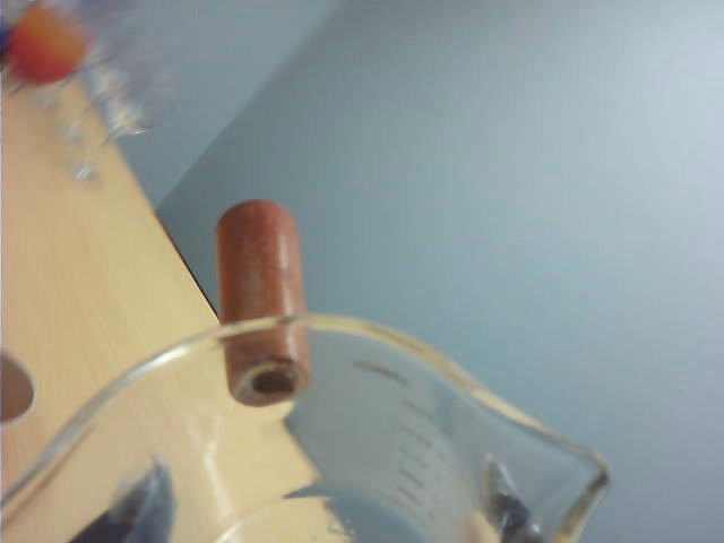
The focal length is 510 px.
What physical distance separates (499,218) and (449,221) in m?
0.16

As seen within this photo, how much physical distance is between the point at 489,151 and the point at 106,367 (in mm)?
1442

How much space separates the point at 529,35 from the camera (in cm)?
174.6

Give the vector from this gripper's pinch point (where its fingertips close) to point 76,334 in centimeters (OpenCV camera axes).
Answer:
(-29.8, 3.1, 44.8)

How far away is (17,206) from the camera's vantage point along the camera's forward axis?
627 millimetres

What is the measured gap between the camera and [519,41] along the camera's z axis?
1.76 metres

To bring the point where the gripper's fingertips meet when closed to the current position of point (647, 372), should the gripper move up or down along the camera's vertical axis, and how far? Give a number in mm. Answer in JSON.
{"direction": "down", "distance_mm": 231}

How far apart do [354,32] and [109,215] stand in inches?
65.51

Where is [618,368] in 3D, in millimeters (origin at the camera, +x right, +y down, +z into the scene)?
(667, 263, 1381)

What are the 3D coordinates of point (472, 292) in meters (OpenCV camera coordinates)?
(0.325, 0.071, 1.609)

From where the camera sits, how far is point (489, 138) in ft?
5.67

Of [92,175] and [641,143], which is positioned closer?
[92,175]

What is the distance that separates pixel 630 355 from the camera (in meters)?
1.38

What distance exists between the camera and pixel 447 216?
5.636 ft

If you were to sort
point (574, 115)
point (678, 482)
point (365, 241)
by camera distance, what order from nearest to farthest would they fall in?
point (678, 482), point (574, 115), point (365, 241)

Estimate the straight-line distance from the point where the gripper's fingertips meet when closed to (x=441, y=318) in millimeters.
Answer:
1560

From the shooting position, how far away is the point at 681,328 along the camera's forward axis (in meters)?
1.34

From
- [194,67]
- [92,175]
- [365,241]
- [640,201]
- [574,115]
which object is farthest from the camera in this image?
[194,67]

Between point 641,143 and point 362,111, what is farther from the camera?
point 362,111

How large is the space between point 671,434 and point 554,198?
71.5 centimetres

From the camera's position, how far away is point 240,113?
235.1 cm

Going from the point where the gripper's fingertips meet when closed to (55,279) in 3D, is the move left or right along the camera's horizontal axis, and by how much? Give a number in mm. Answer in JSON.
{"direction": "left", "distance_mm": 343}

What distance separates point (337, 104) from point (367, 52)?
0.24 m

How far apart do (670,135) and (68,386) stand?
5.179ft

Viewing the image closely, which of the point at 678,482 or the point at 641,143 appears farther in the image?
the point at 641,143

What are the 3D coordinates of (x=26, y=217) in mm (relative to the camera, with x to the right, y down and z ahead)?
(-413, -63, 624)

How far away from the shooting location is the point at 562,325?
1.47m
